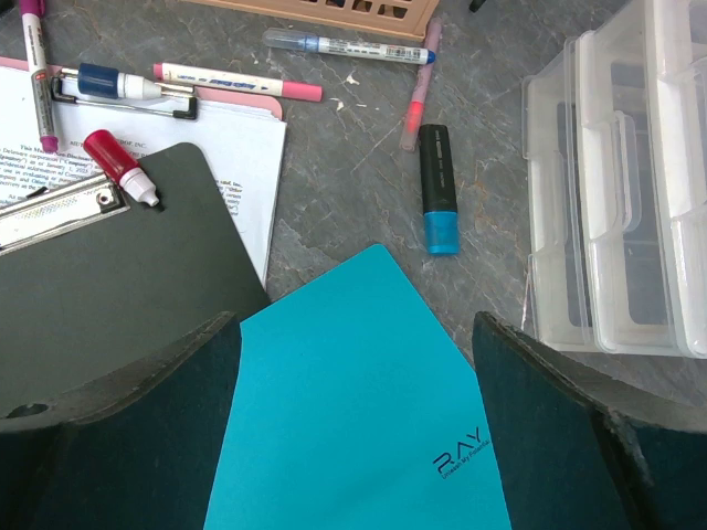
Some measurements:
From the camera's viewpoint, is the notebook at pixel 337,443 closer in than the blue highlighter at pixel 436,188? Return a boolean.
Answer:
True
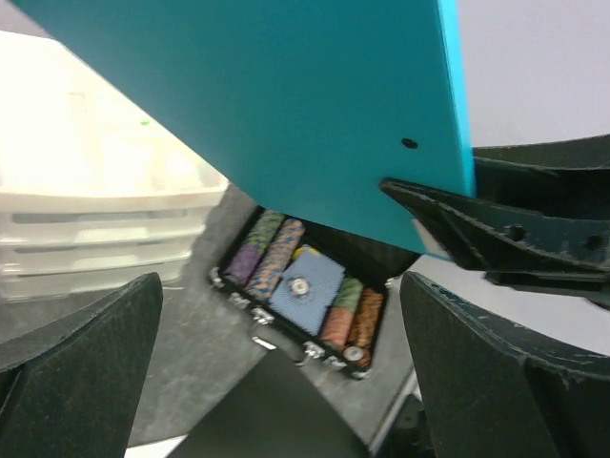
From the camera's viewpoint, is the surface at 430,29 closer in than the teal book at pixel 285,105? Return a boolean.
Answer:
True
